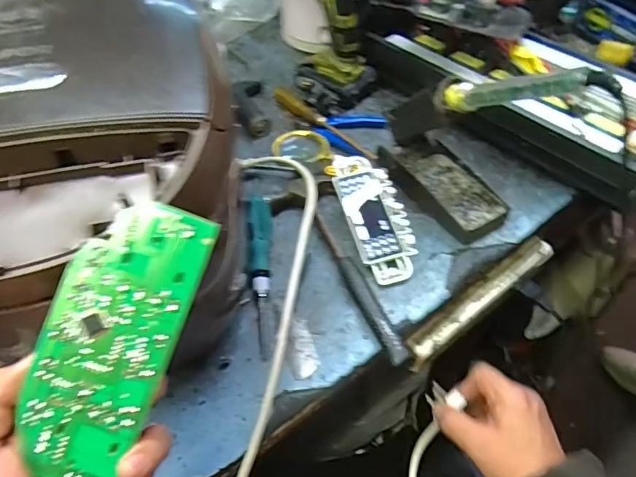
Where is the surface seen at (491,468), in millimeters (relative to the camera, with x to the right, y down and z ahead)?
(156, 207, 434)

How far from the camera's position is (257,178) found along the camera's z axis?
1.996 ft

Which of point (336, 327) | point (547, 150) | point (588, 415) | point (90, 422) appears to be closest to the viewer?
point (90, 422)

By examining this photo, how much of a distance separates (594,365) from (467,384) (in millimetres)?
983

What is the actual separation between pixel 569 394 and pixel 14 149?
4.463 feet

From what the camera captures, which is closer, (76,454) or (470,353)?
(76,454)

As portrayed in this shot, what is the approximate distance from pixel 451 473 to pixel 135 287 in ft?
1.462

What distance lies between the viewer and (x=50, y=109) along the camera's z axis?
28.3cm

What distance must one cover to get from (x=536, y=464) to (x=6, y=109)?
48.0 centimetres

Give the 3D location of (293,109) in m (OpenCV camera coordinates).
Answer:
(-0.035, -0.186, 0.697)

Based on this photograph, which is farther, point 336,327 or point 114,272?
point 336,327

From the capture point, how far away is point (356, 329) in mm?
467

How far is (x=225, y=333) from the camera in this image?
1.459 ft

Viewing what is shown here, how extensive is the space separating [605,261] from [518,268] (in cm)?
88.0

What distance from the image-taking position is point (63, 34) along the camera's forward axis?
32.4 cm

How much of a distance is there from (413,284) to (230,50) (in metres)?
0.538

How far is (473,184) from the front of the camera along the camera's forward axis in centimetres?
57.0

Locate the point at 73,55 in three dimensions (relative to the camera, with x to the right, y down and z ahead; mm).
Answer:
(-158, -118, 312)

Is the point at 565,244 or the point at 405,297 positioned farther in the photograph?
the point at 565,244

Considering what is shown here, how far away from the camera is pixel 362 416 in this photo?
35.55 inches

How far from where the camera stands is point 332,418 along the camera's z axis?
0.833m

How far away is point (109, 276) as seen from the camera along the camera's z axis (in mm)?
247

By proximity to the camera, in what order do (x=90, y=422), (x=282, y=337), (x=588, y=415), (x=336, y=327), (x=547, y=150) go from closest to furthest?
(x=90, y=422) → (x=282, y=337) → (x=336, y=327) → (x=547, y=150) → (x=588, y=415)
